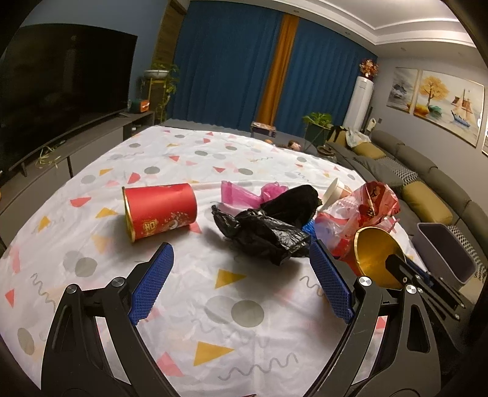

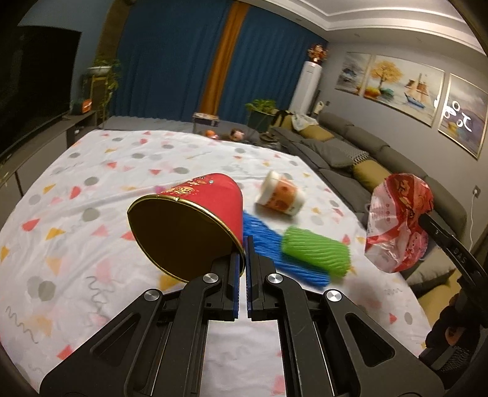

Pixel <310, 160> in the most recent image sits 5.9 ft from the camera.
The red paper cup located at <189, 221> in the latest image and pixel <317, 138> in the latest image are 8.2 ft apart.
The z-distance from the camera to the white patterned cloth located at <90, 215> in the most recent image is 0.7 ft.
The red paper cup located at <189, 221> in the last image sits 0.5 ft from the camera.
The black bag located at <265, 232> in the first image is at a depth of 0.6 ft.
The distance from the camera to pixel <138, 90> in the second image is 7.7 ft.
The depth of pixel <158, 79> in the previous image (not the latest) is 5.7 ft.
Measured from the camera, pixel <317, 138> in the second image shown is 7.5 ft away.
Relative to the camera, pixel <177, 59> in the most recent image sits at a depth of 7.4 ft.
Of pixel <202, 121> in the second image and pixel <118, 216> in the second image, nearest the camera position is pixel <118, 216> in the second image.
